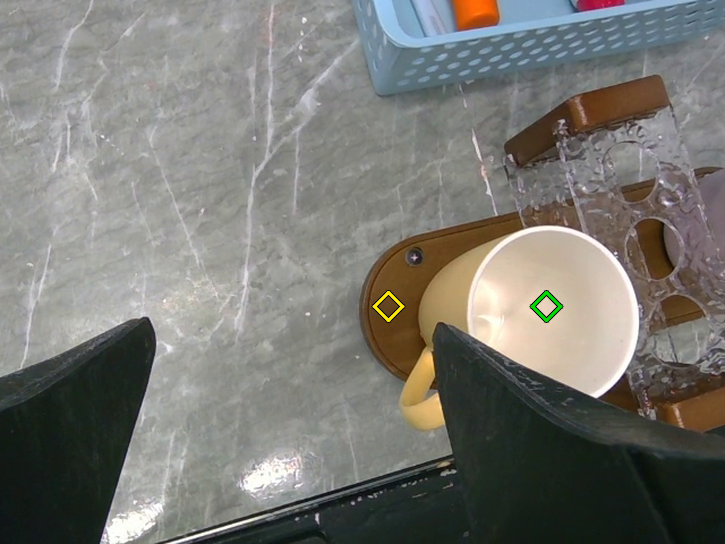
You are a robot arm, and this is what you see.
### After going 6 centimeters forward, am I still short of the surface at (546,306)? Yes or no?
Yes

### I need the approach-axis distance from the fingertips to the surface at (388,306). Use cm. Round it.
About 10 centimeters along the axis.

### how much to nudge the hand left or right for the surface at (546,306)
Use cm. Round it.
14 centimeters right or so.

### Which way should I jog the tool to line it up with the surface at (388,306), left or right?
For the surface at (388,306), it's right.

